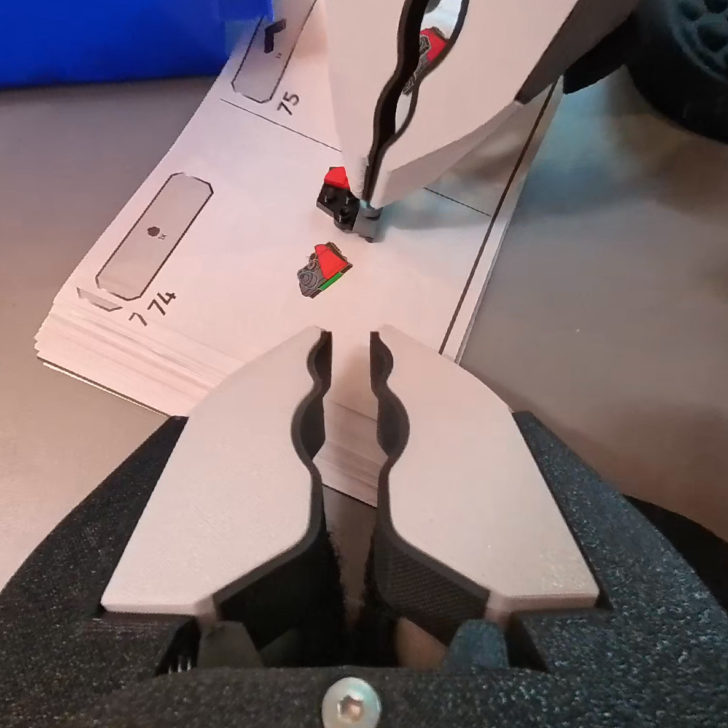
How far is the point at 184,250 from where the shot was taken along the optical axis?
0.571ft

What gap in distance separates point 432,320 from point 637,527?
112 millimetres

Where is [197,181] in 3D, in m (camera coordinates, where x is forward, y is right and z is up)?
(0.183, -0.063, 0.069)

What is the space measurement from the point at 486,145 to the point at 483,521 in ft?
0.572

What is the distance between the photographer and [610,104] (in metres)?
0.219

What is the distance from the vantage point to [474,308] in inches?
7.08

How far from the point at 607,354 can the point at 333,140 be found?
0.132m

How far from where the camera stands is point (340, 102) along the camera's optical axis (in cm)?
14.6

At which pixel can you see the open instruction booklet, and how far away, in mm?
(222,223), 179 mm

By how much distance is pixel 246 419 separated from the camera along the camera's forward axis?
9.4 cm

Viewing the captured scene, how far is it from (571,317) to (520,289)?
0.069 feet

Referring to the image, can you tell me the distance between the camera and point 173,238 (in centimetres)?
17.5

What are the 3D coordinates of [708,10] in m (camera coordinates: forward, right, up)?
(0.217, 0.146, 0.152)

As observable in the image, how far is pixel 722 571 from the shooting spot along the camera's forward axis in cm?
14.6

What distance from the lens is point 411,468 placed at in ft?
0.273
